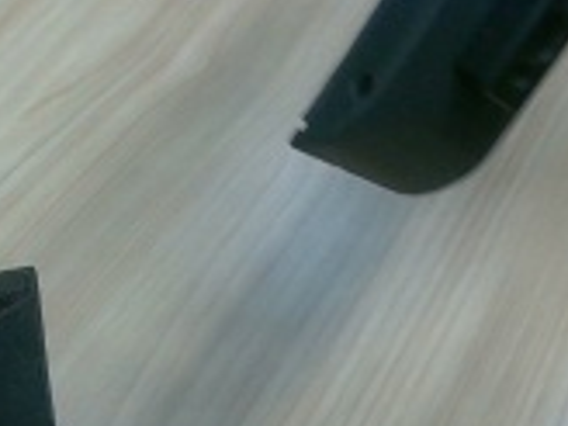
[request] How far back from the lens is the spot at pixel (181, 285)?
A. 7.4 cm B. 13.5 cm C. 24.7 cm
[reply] C
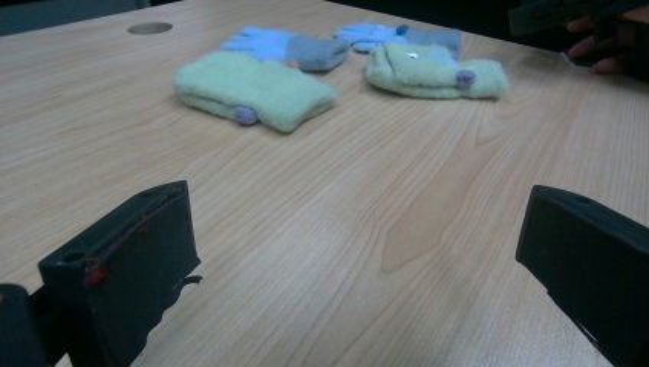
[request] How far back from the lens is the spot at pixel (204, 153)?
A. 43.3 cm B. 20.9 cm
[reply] B
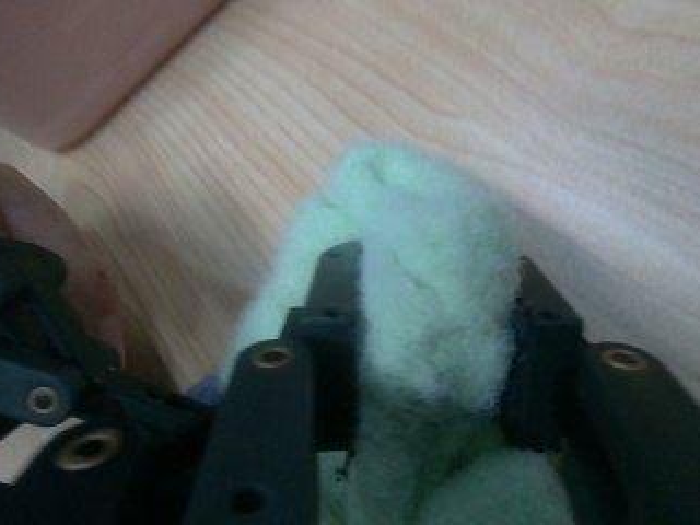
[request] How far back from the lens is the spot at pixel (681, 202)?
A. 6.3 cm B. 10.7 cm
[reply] B
